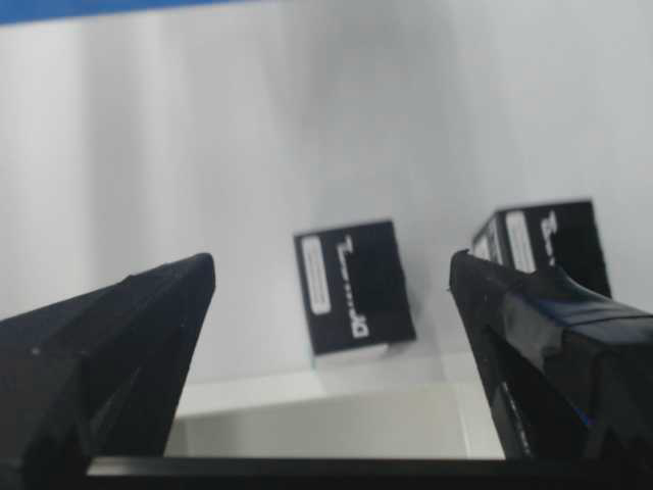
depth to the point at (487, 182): 37 centimeters
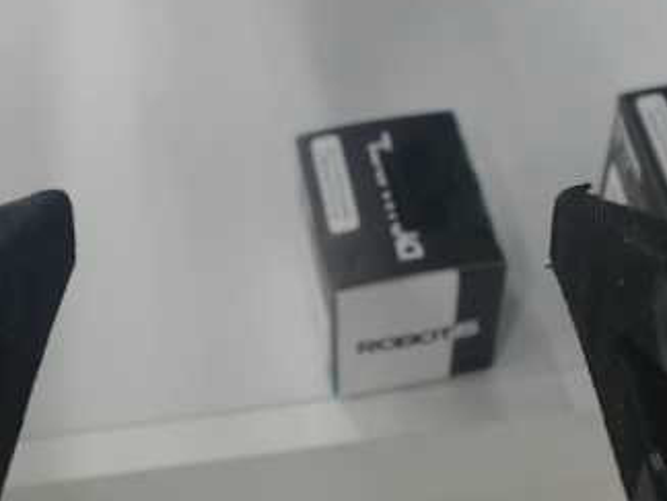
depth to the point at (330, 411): 40 centimeters
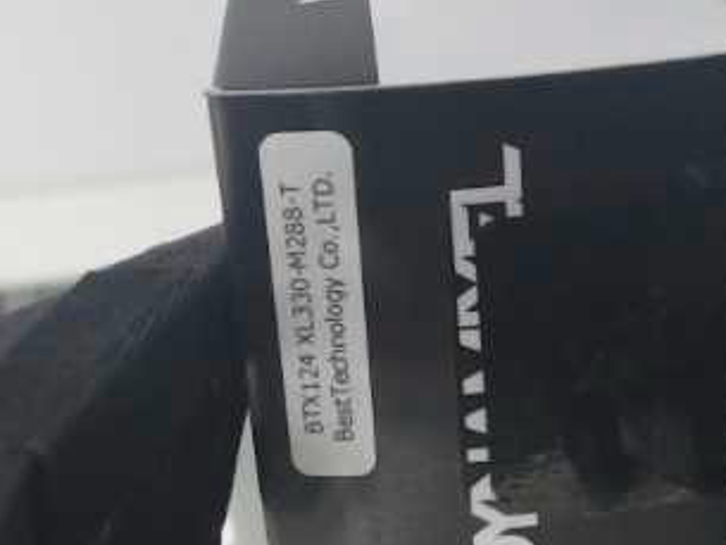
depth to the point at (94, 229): 25 centimeters
